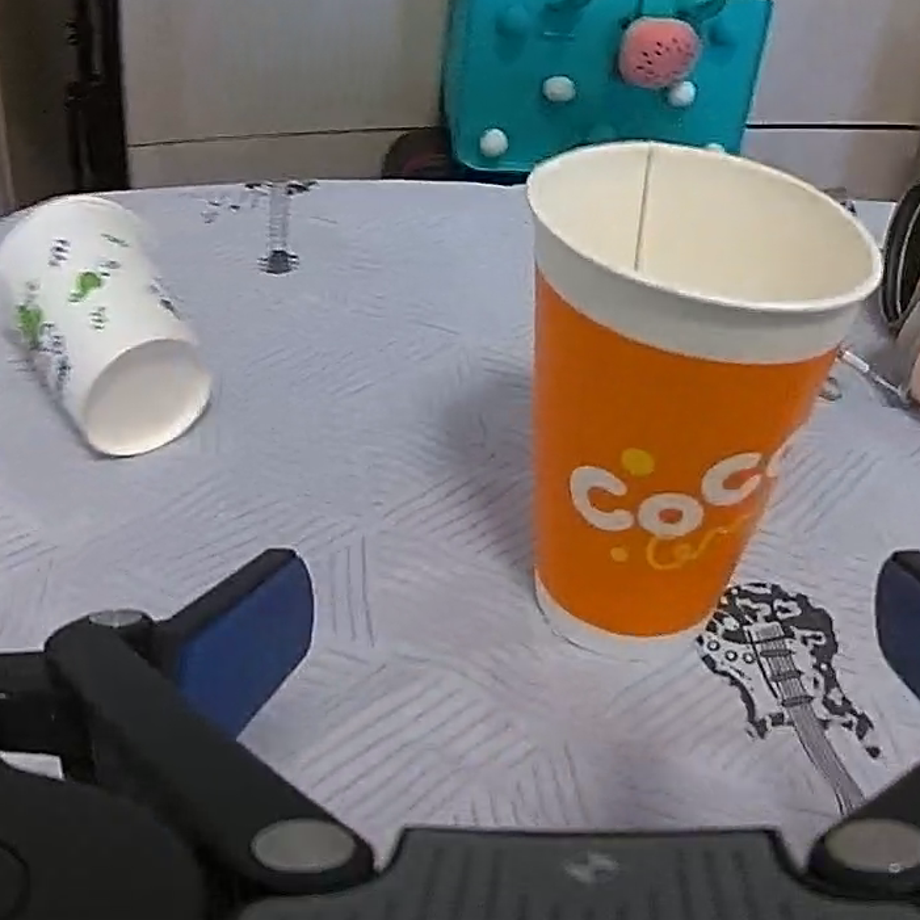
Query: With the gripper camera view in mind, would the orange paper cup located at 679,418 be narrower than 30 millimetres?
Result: no
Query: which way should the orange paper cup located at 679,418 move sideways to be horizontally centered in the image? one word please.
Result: left
